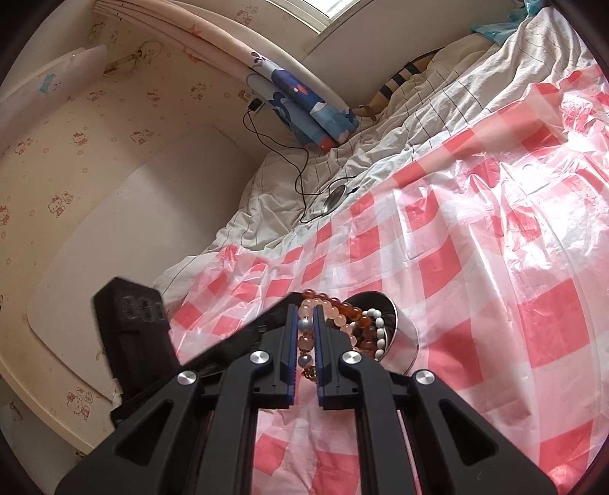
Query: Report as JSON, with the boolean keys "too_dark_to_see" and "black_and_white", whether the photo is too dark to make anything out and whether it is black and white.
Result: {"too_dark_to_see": false, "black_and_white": false}
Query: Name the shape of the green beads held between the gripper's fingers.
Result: Round, but they're brown and pinkish, not green.
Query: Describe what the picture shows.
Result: A black gripper holds strings of beads near a round container, over a checked plastic sheet, with rumpled striped fabric, a cable and a patterned curtain behind.
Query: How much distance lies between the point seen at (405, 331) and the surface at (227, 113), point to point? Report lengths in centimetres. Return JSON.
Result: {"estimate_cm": 129.7}
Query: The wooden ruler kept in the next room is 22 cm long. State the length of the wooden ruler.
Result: The wooden ruler is 22 cm long.
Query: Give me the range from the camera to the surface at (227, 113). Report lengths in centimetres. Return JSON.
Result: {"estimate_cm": 104.2}
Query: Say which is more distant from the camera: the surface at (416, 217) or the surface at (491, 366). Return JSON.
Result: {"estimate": "surface at (416, 217)"}
